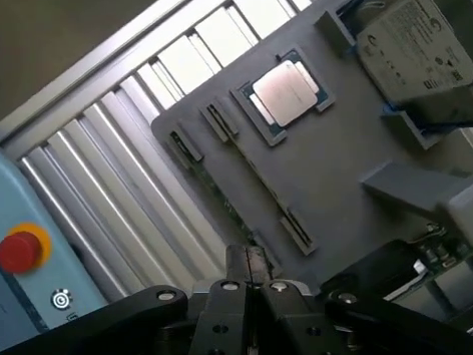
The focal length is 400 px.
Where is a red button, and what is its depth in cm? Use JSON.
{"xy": [19, 251], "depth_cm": 29.0}
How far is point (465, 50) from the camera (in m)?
0.202
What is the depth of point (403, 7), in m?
0.224
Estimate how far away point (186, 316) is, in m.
0.105
